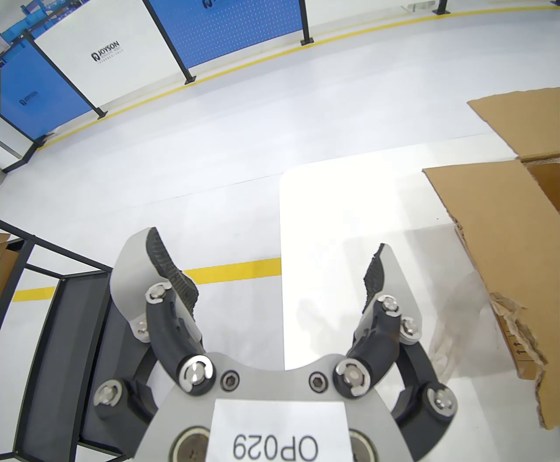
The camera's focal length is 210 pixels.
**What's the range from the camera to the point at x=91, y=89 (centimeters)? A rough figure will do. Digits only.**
228

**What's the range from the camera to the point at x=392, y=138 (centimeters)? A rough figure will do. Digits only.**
129

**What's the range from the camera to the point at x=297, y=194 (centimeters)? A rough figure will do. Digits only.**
46

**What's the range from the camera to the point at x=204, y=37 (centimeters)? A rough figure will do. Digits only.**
203

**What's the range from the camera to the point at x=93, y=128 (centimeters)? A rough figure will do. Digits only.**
241

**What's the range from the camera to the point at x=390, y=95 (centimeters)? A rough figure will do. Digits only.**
147

